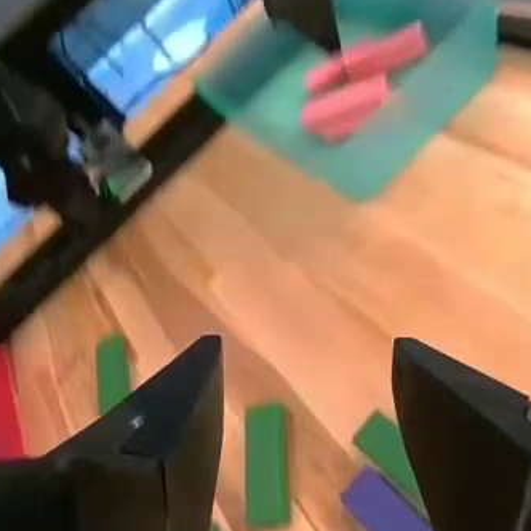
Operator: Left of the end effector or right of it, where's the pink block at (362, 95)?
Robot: Right.
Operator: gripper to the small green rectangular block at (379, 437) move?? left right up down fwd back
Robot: Right: 5.0 centimetres; down: 14.0 centimetres; forward: 15.1 centimetres.
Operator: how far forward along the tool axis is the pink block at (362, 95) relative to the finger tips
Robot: Approx. 38.2 centimetres.
